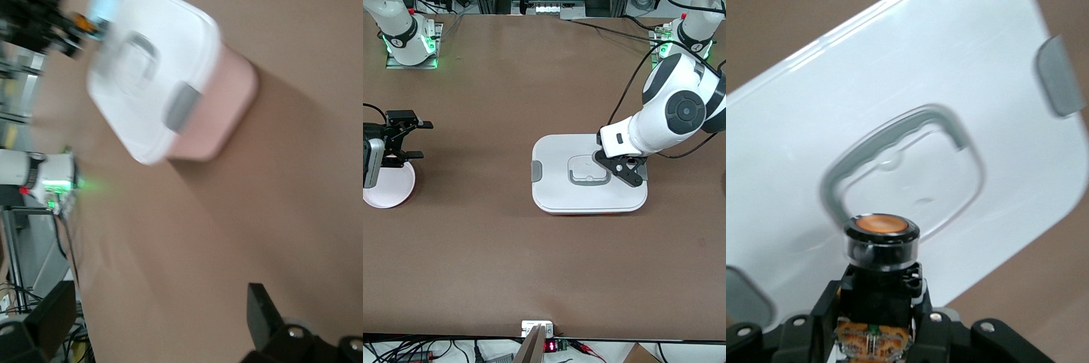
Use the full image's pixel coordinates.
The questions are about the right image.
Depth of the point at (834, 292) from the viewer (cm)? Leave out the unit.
14.4
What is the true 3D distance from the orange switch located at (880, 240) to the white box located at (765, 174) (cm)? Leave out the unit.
12.3
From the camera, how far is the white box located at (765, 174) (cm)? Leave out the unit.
20.2
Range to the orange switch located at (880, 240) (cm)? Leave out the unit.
12.3
